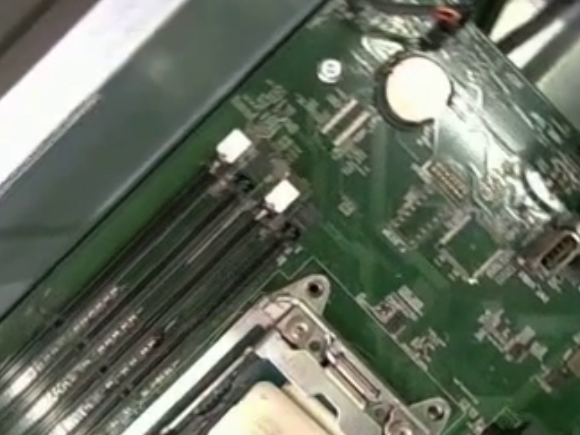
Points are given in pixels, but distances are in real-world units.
Point (97,204) and point (527,326) sit about 14.1 cm from each other.
Point (196,265) and point (267,373) sit about 4.0 cm from each other.
Point (301,398) and point (561,358) sit about 8.6 cm from each other.
In camera coordinates, point (527,326) has a depth of 23.4 cm.
Seen from the camera, point (97,204) lies at a depth of 20.5 cm.
From the viewpoint of this photo, point (267,373) is 22.2 cm away.
